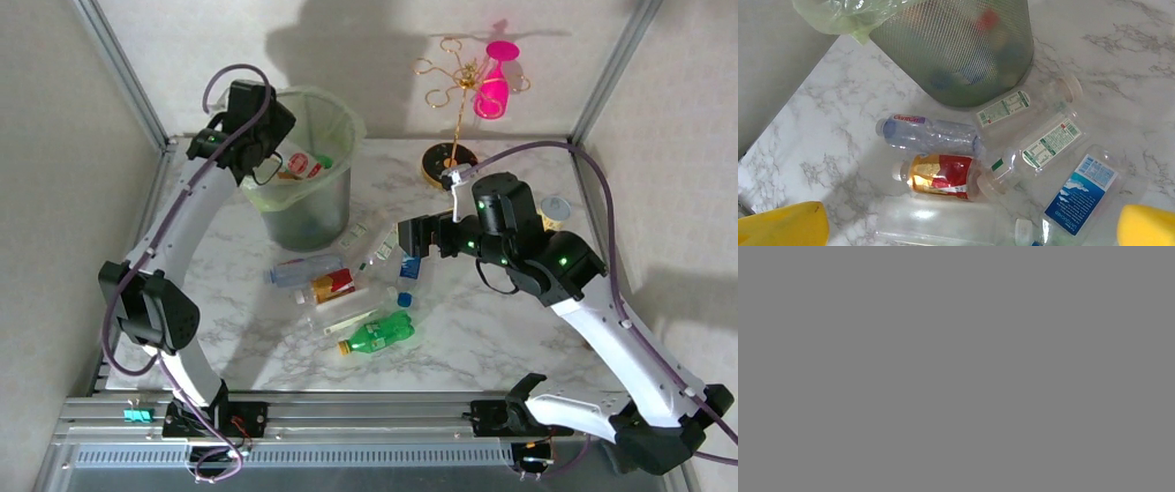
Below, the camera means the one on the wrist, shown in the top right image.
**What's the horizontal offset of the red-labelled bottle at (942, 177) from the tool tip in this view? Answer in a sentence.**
The left-right offset of the red-labelled bottle at (942, 177) with respect to the end effector is 4.2 cm left.

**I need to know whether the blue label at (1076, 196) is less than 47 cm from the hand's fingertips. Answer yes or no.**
Yes

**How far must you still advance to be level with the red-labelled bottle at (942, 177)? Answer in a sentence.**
The gripper's remaining advance to be level with the red-labelled bottle at (942, 177) is 25.2 cm.

